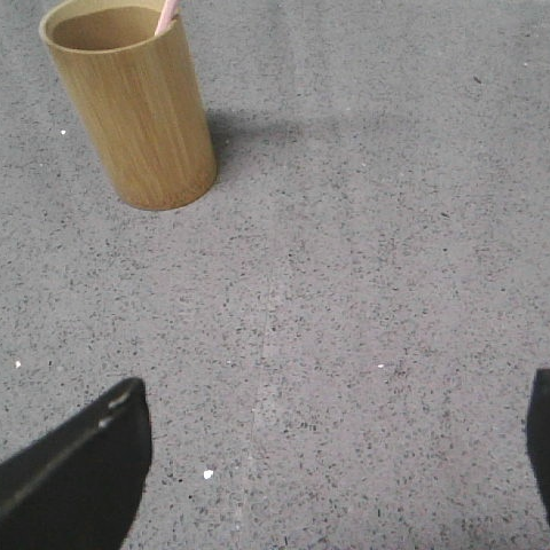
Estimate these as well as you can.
Using the camera on my hand, how far up or down is the holder seen at (x=133, y=105) from where I point? Answer: 3.9 cm up
How far should I advance the hand so its fingertips are level with the holder seen at (x=133, y=105)? Answer: 25.7 cm
L/R offset to the holder seen at (x=133, y=105) from the tips? Answer: 12.9 cm to the left
